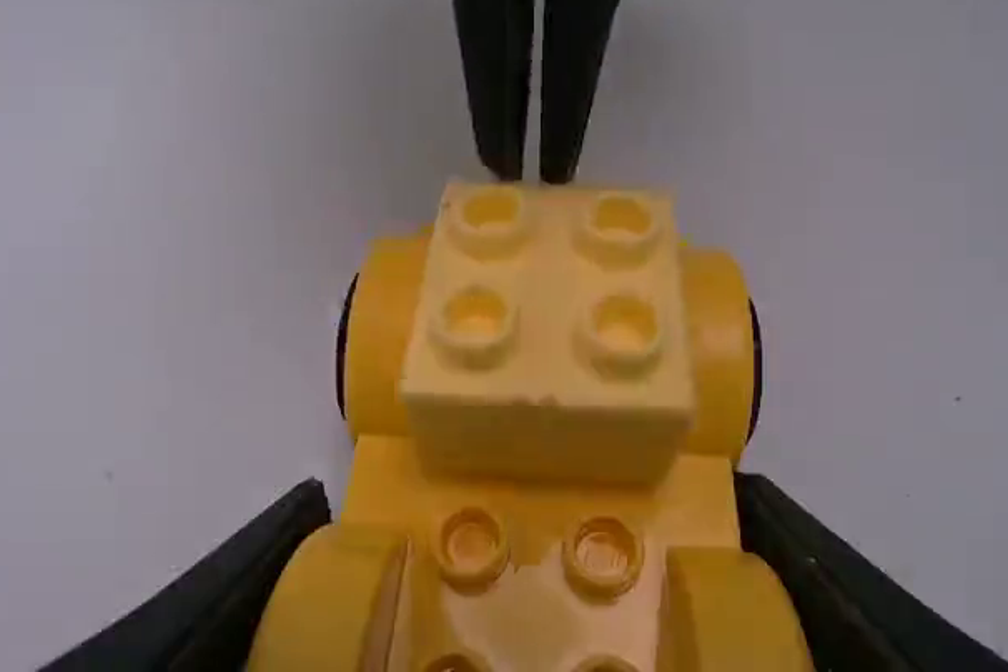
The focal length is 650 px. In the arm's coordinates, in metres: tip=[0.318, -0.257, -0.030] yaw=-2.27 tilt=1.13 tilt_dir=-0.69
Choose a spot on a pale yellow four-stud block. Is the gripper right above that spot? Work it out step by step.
Pale yellow four-stud block: pixel (546, 325)
Going straight down, the gripper lands at: (531, 514)
Gap right in the picture ~ 0.002 m
Gap up in the picture ~ 0.010 m
Picture right, in the arm's axes = (cos(yaw), sin(yaw)) = (cos(-2.27), sin(-2.27)) = (-0.644, -0.765)
Picture up, in the arm's axes = (-sin(yaw), cos(yaw)) = (0.765, -0.644)
Move = gap right * picture right + gap up * picture up = 0.002 * (-0.644, -0.765) + 0.010 * (0.765, -0.644) = (0.006, -0.008) m
Goal = tip + move = (0.318, -0.257) + (0.006, -0.008) = (0.324, -0.265) m
Length of the move = sqrt(0.006**2 + (-0.008)**2) = 0.010 m
Lined up (within 0.02 m)? 0.010 < 0.02, so yes
